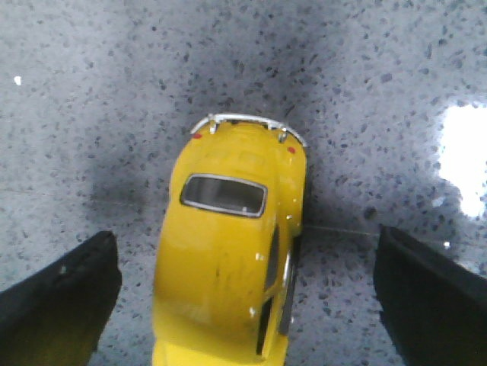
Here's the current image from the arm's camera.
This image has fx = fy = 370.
In the wrist camera image, what side-to-side and up-down translation aligns the tool tip with the yellow beetle at (228, 259) (centimetres)?
Left: 0.4 cm, up: 1.4 cm.

